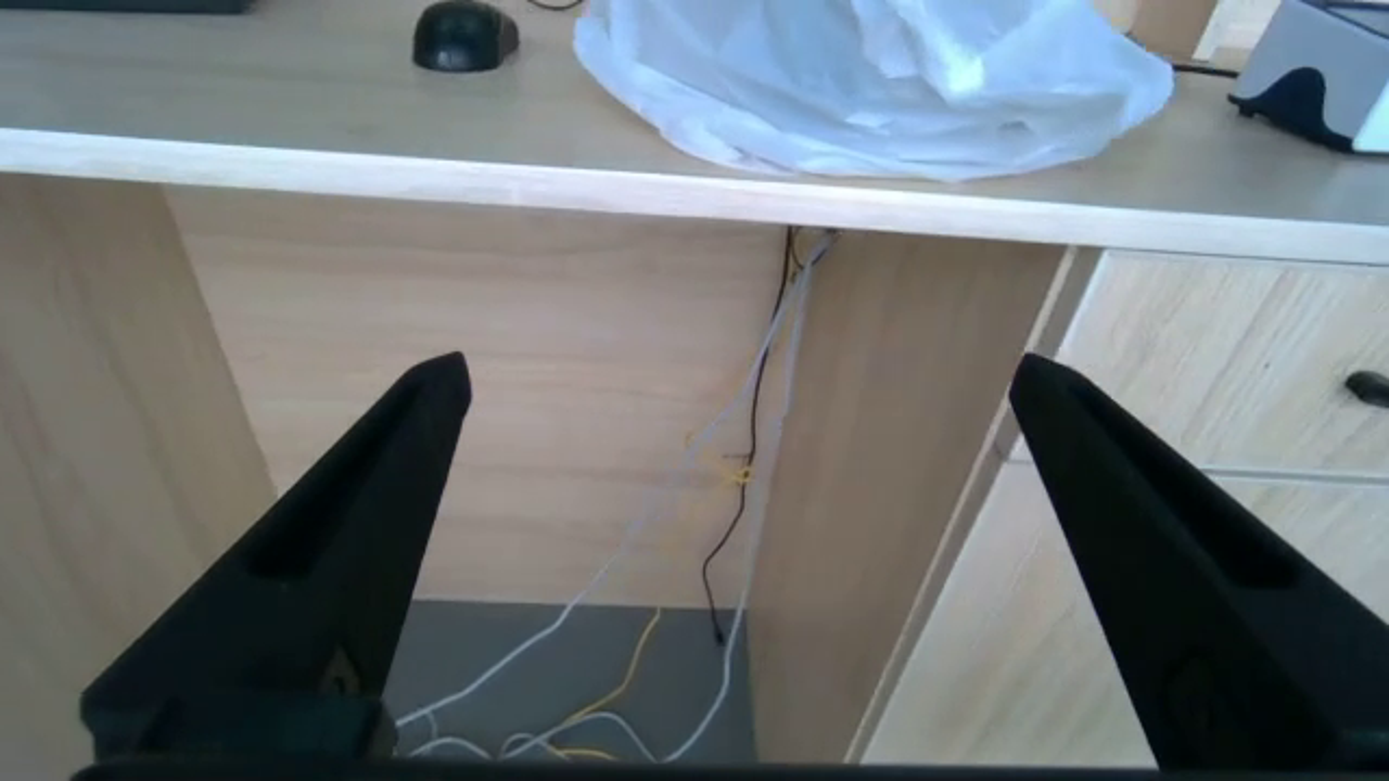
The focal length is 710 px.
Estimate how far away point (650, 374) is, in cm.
93.6
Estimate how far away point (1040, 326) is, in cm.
37.5
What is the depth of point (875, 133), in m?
0.289
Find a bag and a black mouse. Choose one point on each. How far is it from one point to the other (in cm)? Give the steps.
Bag: pixel (951, 90), depth ~ 25.5 cm
Black mouse: pixel (489, 42), depth ~ 42.2 cm
Offset in the image plane ~ 23.8 cm
Depth offset = 42.2 - 25.5 = 16.7 cm
Distance = sqrt(offset in the image plane**2 + depth offset**2) = sqrt(23.8**2 + 16.7**2) = 29.1 cm
